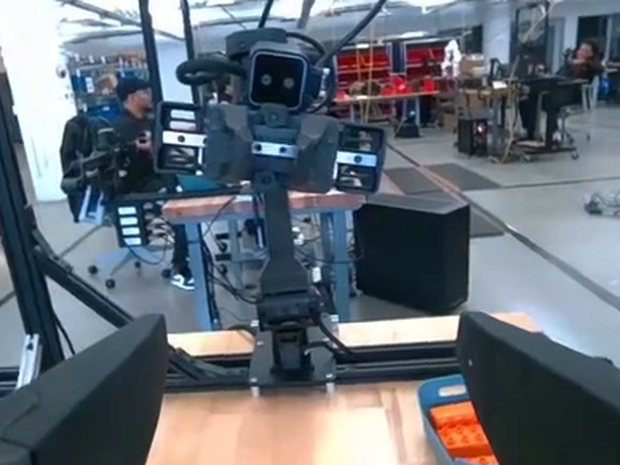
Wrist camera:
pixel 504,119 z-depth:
236.8 inches.
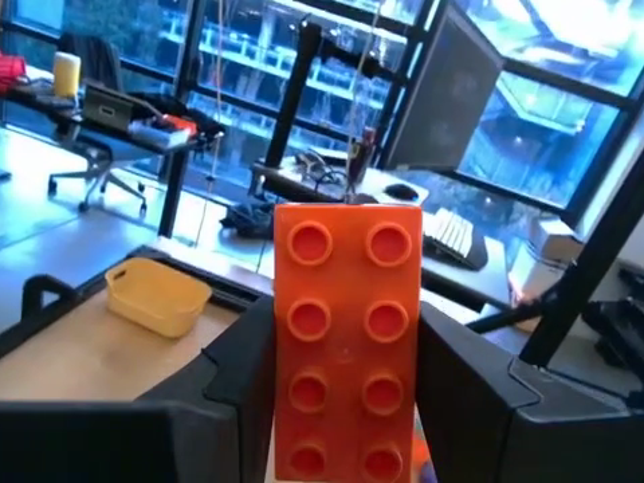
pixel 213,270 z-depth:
34.4 inches.
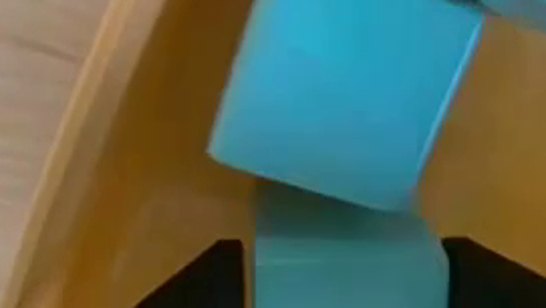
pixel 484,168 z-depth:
5.2 inches.
